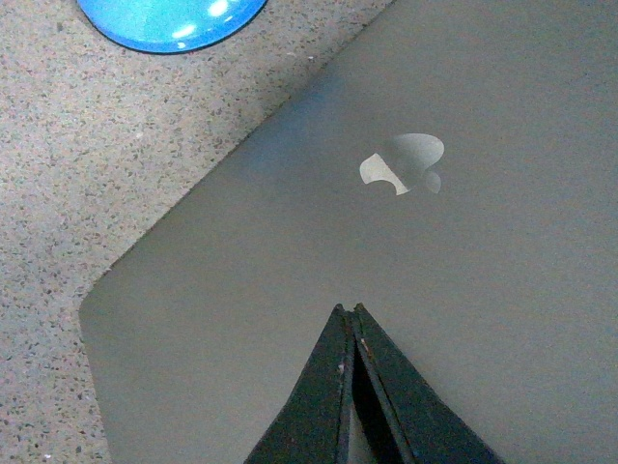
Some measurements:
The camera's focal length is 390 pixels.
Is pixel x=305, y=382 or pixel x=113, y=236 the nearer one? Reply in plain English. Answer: Comparing pixel x=305, y=382 with pixel x=113, y=236, the nearer to the camera is pixel x=305, y=382.
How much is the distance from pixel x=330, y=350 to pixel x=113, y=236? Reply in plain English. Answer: Pixel x=330, y=350 and pixel x=113, y=236 sit about 0.182 metres from each other.
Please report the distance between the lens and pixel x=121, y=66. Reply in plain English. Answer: The range from the camera to pixel x=121, y=66 is 0.245 metres.
